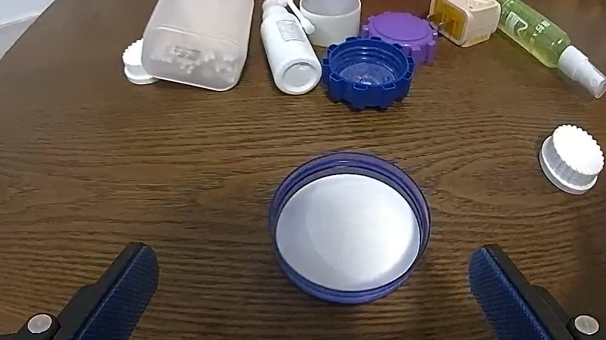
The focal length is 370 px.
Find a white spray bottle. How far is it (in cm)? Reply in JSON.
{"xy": [288, 49], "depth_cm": 20.7}
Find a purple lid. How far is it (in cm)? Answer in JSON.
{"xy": [402, 34], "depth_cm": 23.4}
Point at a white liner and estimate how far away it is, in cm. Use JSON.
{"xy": [348, 228], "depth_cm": 15.7}
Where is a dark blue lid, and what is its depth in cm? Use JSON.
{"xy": [366, 72], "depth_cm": 21.4}
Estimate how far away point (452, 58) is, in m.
0.247
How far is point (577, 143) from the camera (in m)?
0.169
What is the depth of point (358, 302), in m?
0.137
